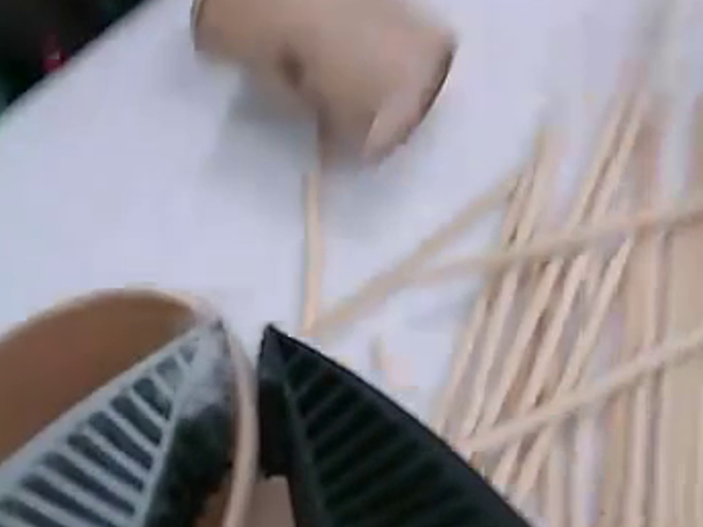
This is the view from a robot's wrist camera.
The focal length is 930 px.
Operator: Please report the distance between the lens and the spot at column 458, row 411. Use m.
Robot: 0.333 m or so.
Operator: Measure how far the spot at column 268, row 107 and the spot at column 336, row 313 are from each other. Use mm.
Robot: Somewhere around 86 mm.
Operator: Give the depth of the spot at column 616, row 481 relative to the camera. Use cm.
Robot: I'd estimate 31.7 cm.
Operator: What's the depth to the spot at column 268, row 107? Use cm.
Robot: It's 36.3 cm away.
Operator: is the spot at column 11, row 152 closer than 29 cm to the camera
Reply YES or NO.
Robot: NO
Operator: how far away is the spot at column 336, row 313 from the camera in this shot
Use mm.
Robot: The depth is 349 mm.
